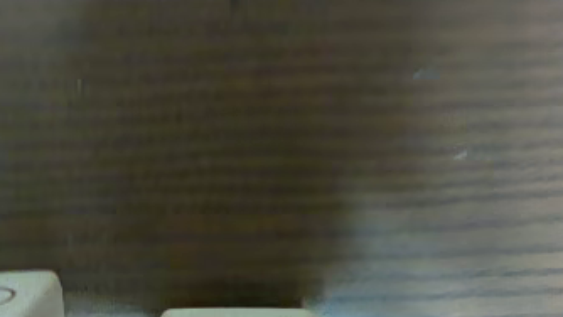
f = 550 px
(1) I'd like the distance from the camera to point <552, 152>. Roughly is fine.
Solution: 11 cm.
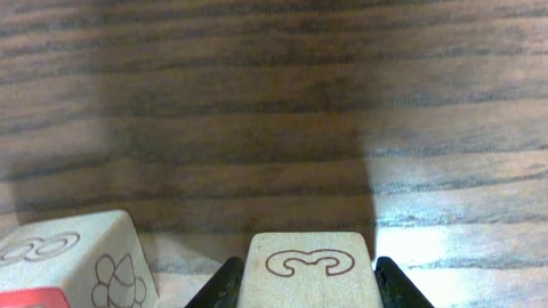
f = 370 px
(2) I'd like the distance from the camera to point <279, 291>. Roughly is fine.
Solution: 8 cm.
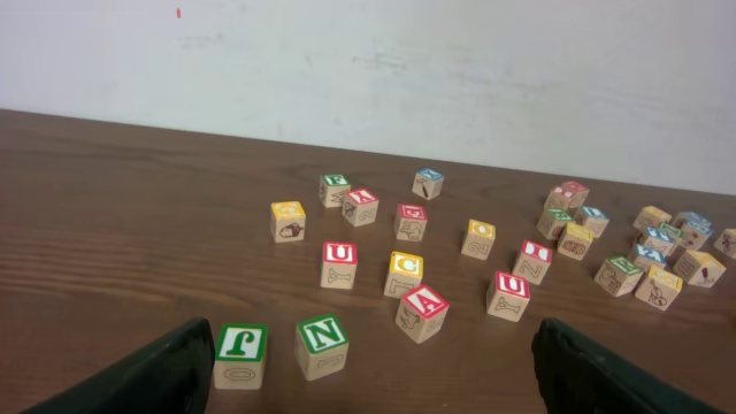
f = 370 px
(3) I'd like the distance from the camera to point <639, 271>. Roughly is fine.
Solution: 40 cm.
